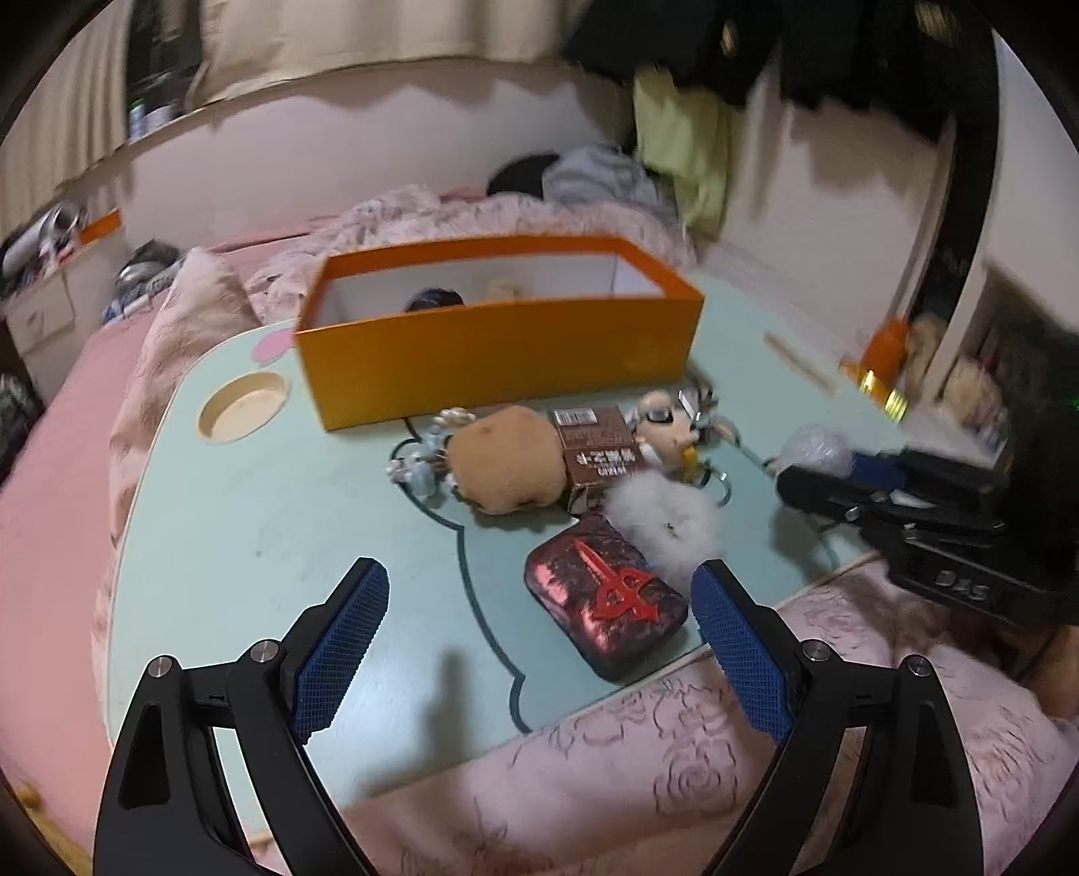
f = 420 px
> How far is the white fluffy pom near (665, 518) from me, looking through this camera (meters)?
Maybe 0.161 meters.
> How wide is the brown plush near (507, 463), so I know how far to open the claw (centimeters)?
Probably around 4.9 centimeters.
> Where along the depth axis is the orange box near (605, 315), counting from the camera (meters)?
0.215 meters or so.
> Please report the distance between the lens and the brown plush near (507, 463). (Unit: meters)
Approximately 0.174 meters.
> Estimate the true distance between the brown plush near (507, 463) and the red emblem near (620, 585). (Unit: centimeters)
6.9 centimeters or so.
